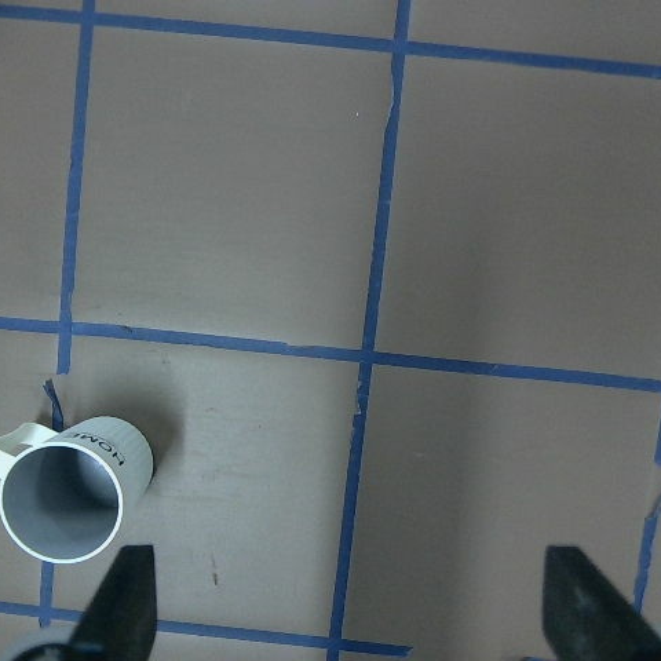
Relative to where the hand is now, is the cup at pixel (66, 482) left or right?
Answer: Hmm, left.
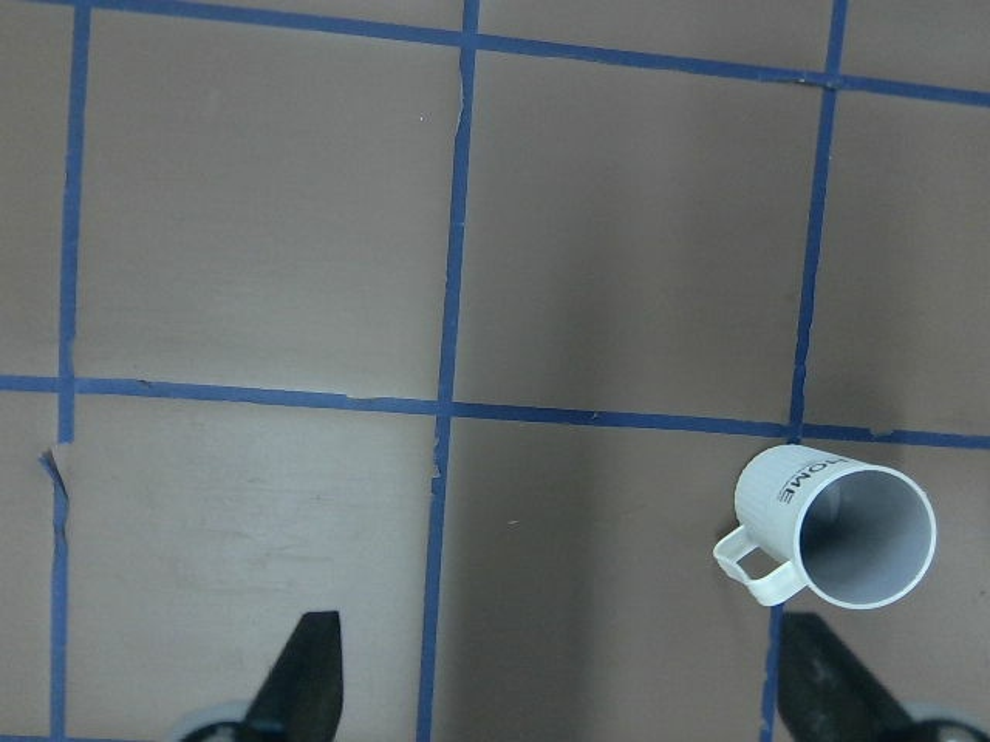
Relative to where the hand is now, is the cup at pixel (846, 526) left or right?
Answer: Hmm, right.
